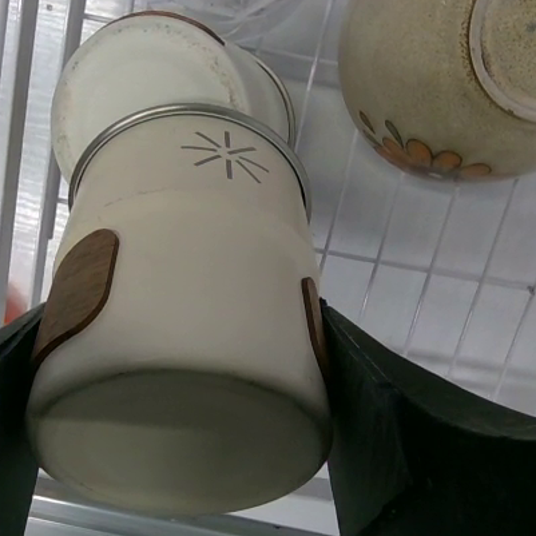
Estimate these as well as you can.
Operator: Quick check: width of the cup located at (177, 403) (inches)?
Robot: 2.3
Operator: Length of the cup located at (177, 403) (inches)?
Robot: 4.2
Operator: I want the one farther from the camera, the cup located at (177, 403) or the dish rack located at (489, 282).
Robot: dish rack
